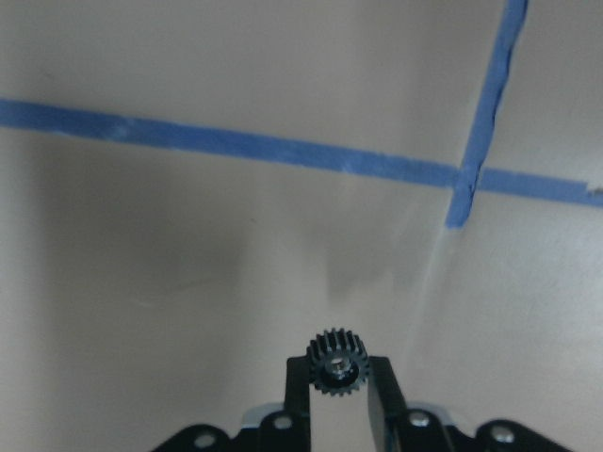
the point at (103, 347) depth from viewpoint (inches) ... 7.7
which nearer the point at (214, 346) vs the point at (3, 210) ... point at (3, 210)
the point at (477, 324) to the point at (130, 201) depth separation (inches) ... 1.5
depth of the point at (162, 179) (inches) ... 6.7
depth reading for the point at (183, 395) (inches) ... 8.2
